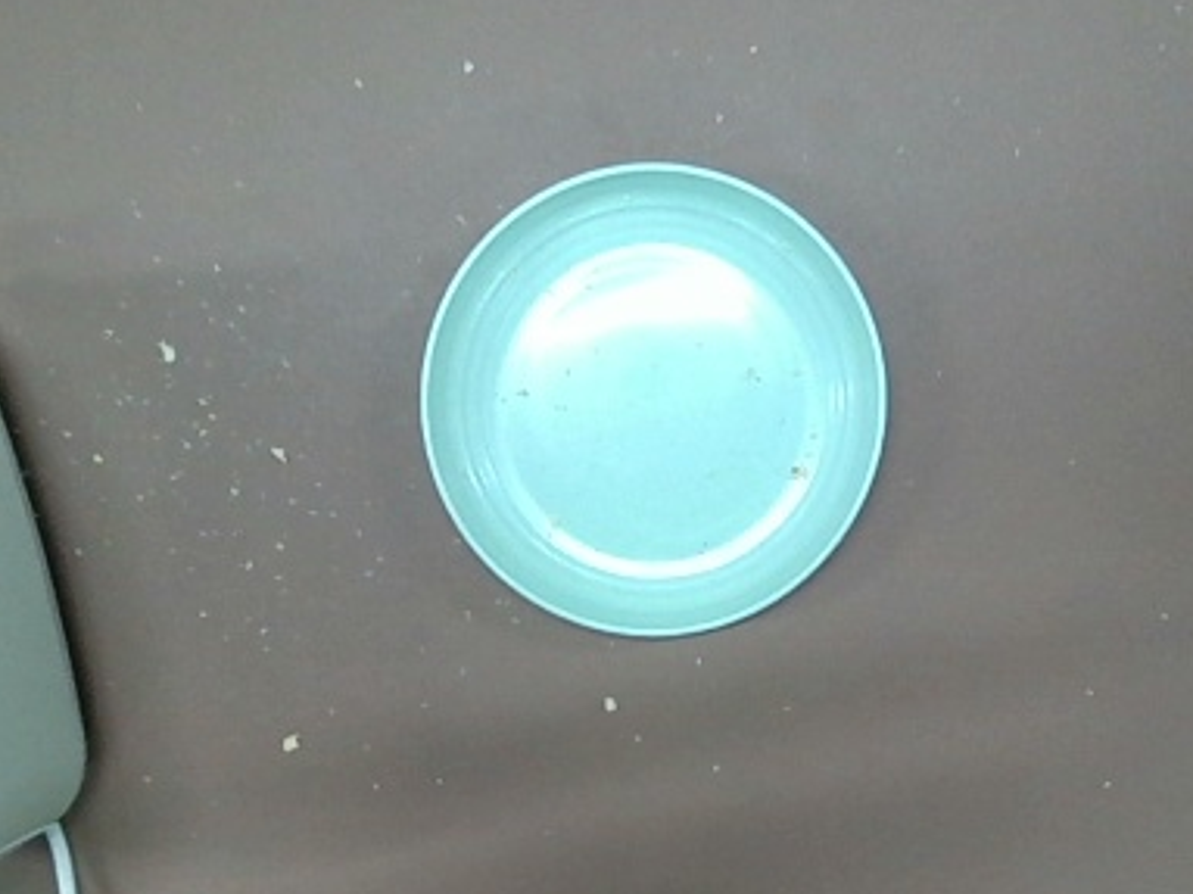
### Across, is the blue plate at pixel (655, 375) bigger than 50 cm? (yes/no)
no

